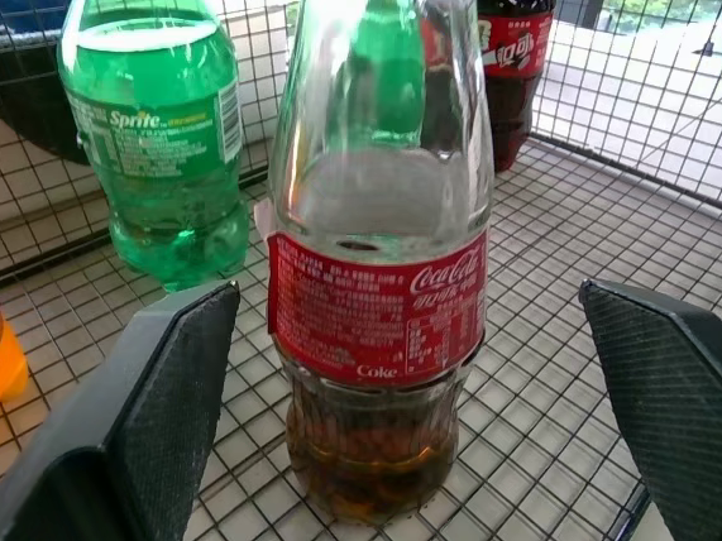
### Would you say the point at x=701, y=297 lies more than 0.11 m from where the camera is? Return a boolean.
True

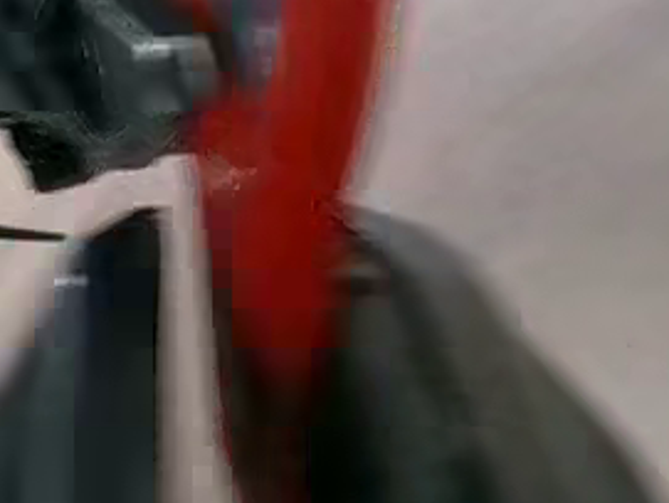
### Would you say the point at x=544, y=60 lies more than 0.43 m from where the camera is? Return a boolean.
False

